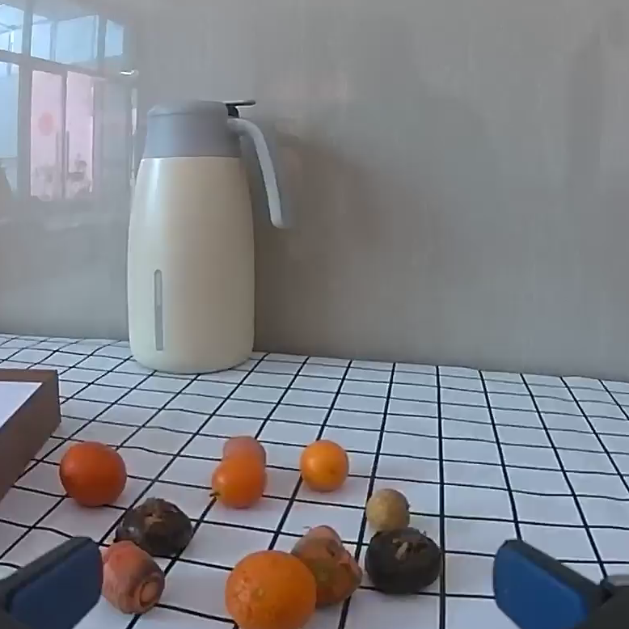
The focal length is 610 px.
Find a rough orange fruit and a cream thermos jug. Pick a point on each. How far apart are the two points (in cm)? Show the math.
Rough orange fruit: at (268, 586), depth: about 25.1 cm
Cream thermos jug: at (192, 207), depth: about 55.5 cm
Difference across the image: about 28.2 cm
Depth difference = 55.5 - 25.1 = 30.4 cm
Straight-line distance = sqrt(difference across the image^2 + depth difference^2) = sqrt(28.2^2 + 30.4^2) = 41.5 cm
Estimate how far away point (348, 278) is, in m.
0.664
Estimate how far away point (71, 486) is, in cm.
34.9
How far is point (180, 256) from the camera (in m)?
0.566
